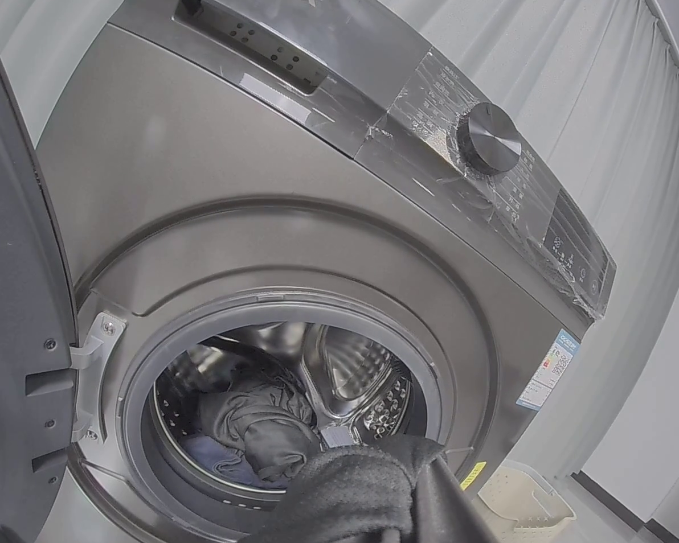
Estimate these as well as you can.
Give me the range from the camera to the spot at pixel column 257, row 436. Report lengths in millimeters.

About 387 millimeters.

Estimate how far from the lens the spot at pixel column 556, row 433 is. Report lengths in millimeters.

Its depth is about 1193 millimeters.

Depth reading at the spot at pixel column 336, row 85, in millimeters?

The spot at pixel column 336, row 85 sits about 181 millimeters away.

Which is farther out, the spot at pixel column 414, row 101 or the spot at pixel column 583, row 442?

I think the spot at pixel column 583, row 442.

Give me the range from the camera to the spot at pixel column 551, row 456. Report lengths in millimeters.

It's roughly 1252 millimeters from the lens.

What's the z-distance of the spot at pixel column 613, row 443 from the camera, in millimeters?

1310 millimeters, roughly.

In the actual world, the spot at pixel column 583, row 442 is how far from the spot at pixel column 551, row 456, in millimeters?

Somewhere around 349 millimeters.

